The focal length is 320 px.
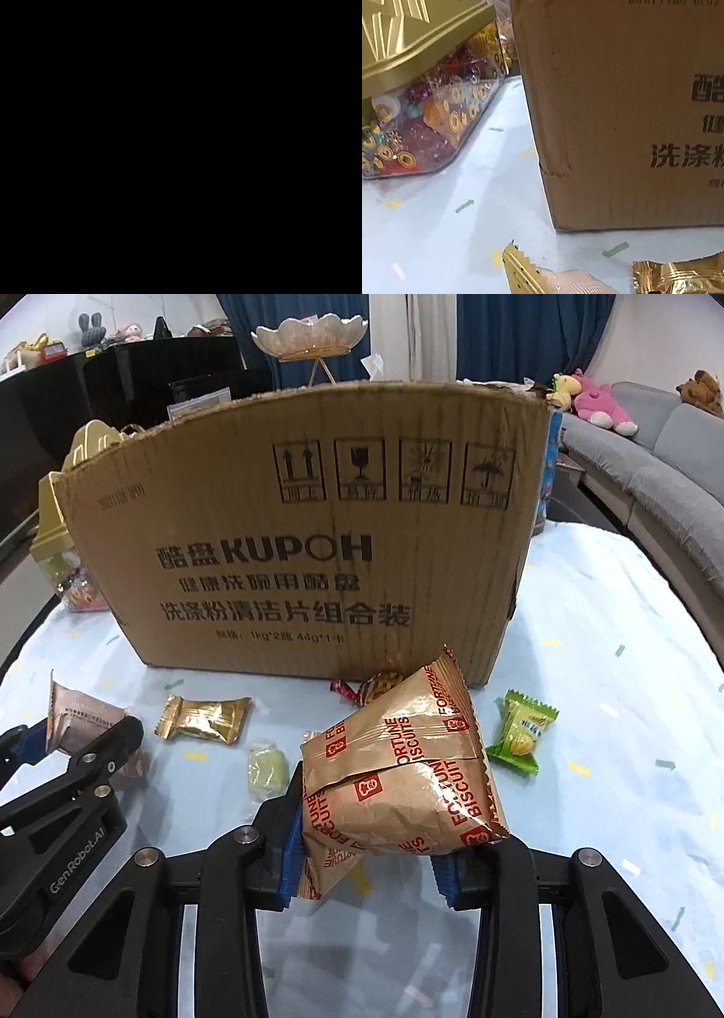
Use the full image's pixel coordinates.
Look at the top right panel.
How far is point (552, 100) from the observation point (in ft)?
0.419

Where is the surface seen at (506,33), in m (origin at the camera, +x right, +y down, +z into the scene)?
(-0.069, -0.206, 0.541)

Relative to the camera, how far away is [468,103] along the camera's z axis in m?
0.299

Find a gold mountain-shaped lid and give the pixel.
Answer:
[411, 75]

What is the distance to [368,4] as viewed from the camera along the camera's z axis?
0.210m

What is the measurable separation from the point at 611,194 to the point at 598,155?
0.084 ft

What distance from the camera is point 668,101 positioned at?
0.120 meters

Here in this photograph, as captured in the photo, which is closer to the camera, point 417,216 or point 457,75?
point 417,216

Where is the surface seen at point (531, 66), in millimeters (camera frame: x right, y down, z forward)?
(-5, -32, 121)

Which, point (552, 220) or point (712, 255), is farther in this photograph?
point (552, 220)

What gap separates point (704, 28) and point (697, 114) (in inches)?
1.48

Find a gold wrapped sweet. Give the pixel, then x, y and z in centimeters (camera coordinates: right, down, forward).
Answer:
[687, 283], at (6.9, 6.4, 12.9)

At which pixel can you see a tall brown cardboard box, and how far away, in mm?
(705, 85), 113 mm

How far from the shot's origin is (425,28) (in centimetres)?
24.2

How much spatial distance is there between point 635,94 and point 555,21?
42 millimetres

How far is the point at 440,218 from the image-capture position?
211mm

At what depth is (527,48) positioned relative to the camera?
117mm

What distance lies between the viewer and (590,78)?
0.120m

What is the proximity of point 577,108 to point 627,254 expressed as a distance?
85 millimetres

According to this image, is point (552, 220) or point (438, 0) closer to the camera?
point (552, 220)
